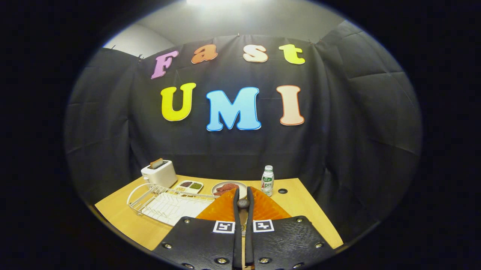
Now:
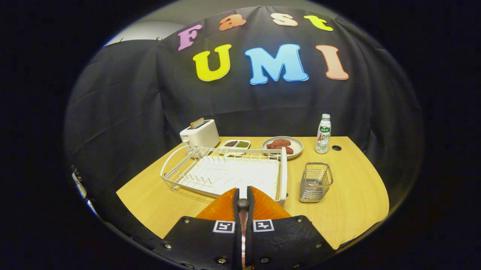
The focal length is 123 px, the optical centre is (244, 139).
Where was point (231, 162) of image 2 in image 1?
[183, 201]
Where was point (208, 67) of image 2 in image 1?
[172, 106]
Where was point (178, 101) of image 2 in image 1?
[144, 134]
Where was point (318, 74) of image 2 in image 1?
[271, 121]
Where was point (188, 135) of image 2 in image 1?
[148, 174]
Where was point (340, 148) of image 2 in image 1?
[286, 191]
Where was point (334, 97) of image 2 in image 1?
[286, 143]
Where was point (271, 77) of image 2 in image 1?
[225, 124]
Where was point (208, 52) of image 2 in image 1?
[174, 89]
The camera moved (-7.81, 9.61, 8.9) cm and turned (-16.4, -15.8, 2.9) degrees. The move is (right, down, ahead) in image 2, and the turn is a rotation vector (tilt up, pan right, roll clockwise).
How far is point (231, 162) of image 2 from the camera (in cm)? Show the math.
Match in image 1: (183, 201)
Lens distortion: too large to triangulate
Depth by eye ≈ 51.3 cm
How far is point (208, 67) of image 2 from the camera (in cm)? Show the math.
Match in image 1: (172, 106)
Lens distortion: too large to triangulate
Depth by eye ≈ 68.2 cm
